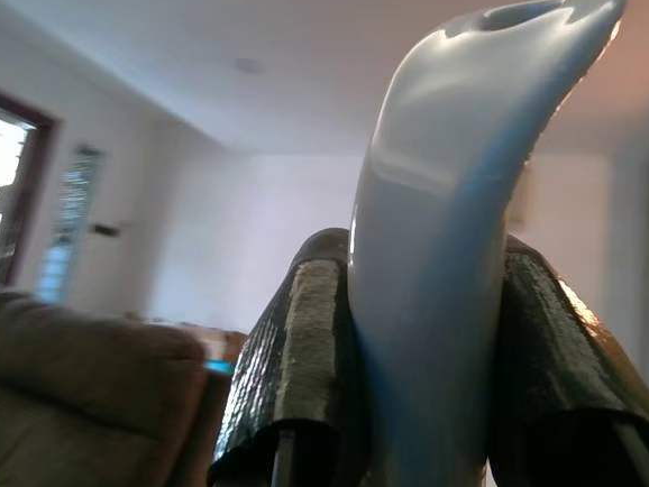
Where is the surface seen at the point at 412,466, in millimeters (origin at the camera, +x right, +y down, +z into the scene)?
(12, 31, 64)

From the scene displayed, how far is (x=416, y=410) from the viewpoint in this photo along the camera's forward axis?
63 millimetres

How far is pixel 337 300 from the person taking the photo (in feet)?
0.211

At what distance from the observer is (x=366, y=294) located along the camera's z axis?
62 millimetres

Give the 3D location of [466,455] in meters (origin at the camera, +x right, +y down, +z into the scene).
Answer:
(0.020, 0.029, 0.062)

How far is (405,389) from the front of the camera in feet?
0.205

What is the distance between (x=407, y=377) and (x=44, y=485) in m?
0.999

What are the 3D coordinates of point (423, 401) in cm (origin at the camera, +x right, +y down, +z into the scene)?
(1.4, 2.2, 6.2)

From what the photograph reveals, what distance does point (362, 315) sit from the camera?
0.063 metres

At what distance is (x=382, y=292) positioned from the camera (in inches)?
2.41

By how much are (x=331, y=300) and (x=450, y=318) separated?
0.016 metres

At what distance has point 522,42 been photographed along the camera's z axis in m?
0.062

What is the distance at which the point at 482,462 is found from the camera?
0.208 ft

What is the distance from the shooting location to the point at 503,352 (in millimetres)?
58
